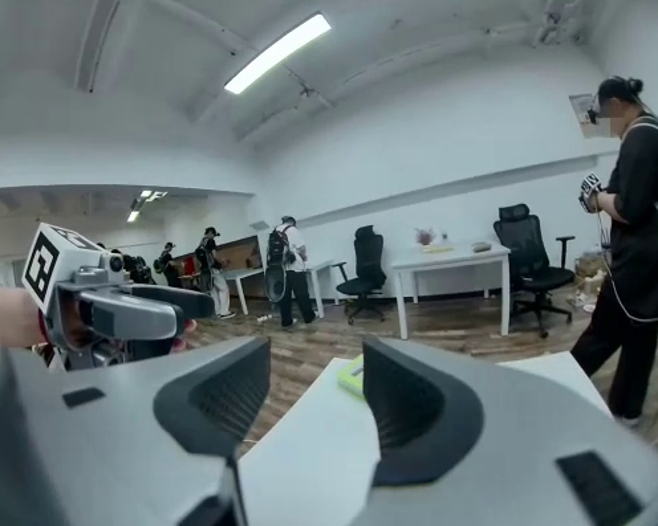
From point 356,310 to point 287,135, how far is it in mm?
2999

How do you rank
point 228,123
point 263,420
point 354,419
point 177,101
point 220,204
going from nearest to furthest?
1. point 354,419
2. point 263,420
3. point 177,101
4. point 228,123
5. point 220,204

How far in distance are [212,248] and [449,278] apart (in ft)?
12.105

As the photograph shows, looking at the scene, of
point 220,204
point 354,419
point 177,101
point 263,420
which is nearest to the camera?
point 354,419

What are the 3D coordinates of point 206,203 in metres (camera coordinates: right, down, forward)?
(-3.124, -1.477, 4.383)

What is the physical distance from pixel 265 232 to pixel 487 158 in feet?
11.683

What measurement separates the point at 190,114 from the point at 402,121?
121.93 inches

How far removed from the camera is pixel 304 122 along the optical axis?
2727mm

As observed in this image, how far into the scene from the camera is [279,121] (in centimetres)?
269.5

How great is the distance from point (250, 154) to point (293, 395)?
144.51 inches

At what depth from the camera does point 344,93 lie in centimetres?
229.1

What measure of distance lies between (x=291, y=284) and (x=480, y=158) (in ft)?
9.268

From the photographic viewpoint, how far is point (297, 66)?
1766 mm

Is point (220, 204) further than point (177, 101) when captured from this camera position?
Yes

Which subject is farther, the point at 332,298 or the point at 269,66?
the point at 332,298

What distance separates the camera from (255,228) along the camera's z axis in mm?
3571

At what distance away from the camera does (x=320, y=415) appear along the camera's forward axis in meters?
0.364

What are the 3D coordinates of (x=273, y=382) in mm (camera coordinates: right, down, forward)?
(-449, 1027, 1557)

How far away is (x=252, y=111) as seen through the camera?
2.500 meters

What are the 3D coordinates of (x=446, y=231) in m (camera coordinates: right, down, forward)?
(1.481, -0.372, 2.322)

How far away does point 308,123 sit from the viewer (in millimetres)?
2705

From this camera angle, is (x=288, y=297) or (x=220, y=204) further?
(x=220, y=204)

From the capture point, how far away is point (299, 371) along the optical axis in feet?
5.481
